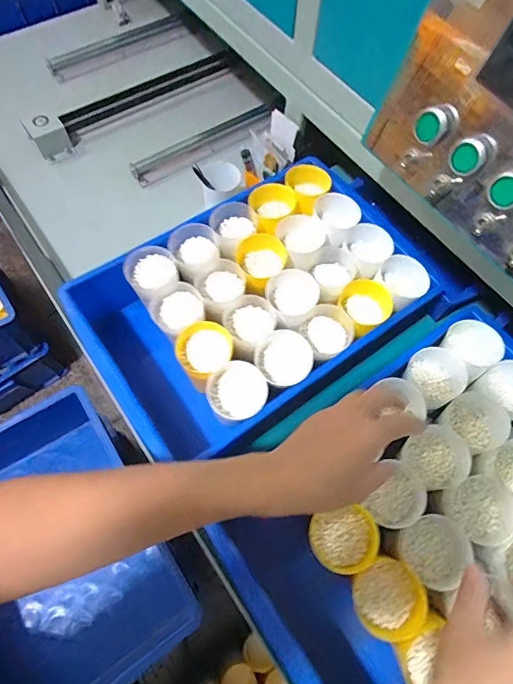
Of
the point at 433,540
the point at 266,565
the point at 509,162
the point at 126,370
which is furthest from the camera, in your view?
the point at 126,370

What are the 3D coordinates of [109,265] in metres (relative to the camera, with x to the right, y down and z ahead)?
(-0.181, -0.093, 0.502)

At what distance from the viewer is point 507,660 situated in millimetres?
259

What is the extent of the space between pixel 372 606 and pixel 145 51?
1.085m

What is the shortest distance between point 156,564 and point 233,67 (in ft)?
3.344

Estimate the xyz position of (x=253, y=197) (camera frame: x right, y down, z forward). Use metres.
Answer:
(-0.004, -0.201, 0.570)

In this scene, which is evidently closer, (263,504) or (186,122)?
(263,504)

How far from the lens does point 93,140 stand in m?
0.810

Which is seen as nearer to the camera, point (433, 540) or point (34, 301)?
point (433, 540)

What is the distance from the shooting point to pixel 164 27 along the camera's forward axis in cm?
88.2

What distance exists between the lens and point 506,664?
0.845 feet

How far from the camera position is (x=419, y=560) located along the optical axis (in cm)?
40.9

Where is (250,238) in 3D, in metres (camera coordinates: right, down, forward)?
(-0.007, -0.135, 0.536)

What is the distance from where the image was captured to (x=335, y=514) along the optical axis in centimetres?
41.4

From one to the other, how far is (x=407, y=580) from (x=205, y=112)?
912 millimetres

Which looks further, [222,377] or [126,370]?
[126,370]

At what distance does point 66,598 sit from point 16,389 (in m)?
0.548

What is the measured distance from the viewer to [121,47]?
0.880 m

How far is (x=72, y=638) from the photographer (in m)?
0.739

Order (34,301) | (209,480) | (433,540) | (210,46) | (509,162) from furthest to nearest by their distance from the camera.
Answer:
(34,301), (210,46), (433,540), (509,162), (209,480)

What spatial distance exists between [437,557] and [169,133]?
0.892 meters

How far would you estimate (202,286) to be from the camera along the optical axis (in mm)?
531

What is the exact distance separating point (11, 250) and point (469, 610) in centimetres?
147.6
